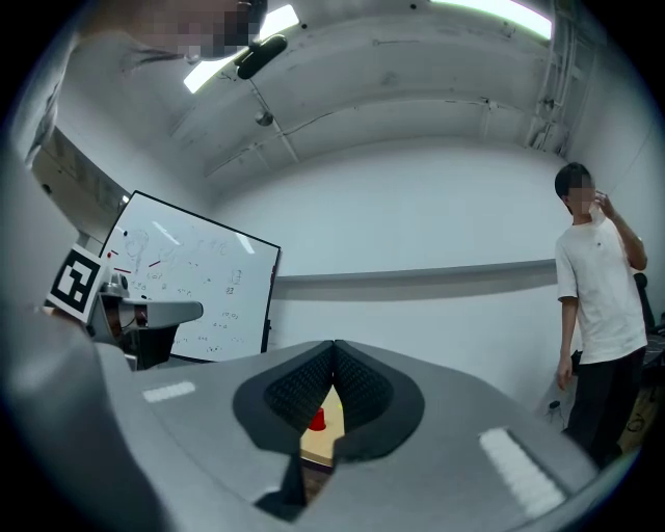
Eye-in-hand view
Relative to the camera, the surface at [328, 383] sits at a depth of 9.7 cm.
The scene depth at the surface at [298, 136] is 155.4 cm.
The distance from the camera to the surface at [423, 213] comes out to 99.3 cm.
